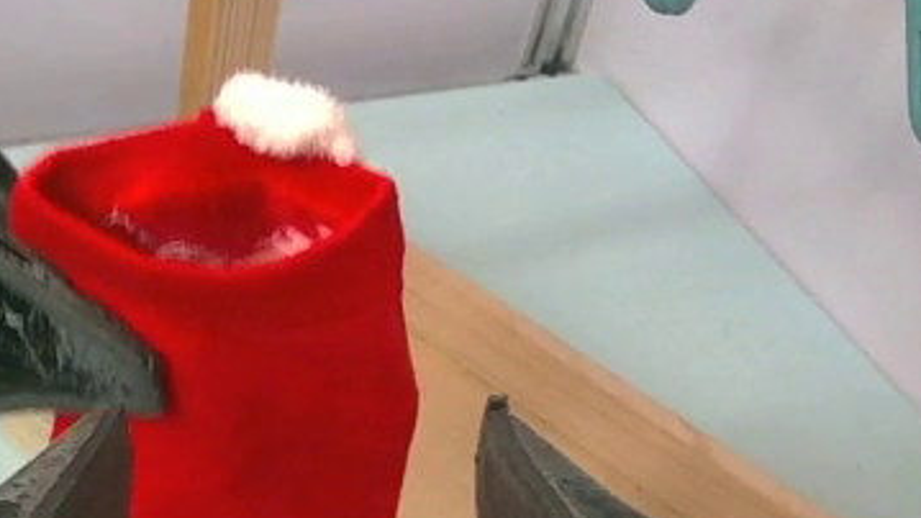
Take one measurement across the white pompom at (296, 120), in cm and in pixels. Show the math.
Physical size: about 2.5 cm
Edge pixels: (214, 103), (352, 133)
Size in the image = sqrt((352 - 214)^2 + (133 - 103)^2) = 141 px
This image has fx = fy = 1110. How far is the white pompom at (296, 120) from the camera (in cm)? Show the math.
Depth = focal length * physical size / size in the image = 1110 * 2.5 / 141 = 19.7 cm
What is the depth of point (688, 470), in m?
0.575
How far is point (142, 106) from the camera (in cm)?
84.9
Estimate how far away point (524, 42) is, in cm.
94.9
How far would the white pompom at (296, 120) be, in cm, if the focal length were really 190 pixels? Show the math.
Depth = focal length * physical size / size in the image = 190 * 2.5 / 141 = 3.4 cm
